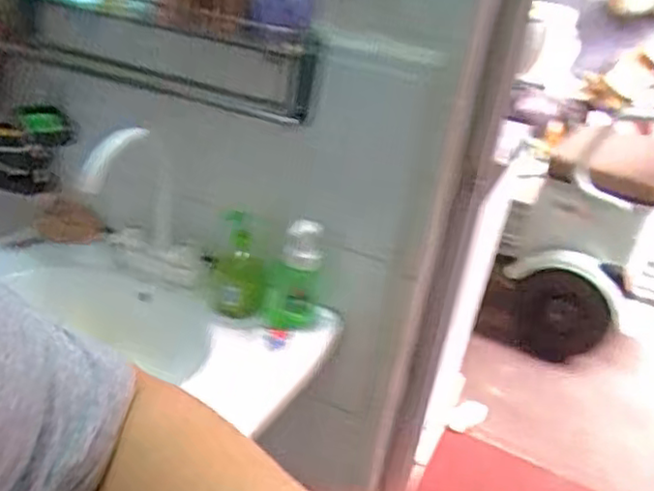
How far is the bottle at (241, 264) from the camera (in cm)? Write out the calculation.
Edges: (239, 210), (237, 318)
Actual size ≈ 17.0 cm
Apparent size = √((239 − 237)² + (318 − 210)²) = 108 px
Focal length ≈ 670 px
Distance = focal length × actual size ÷ apparent size = 670 × 17.0 ÷ 108 = 105.5 cm
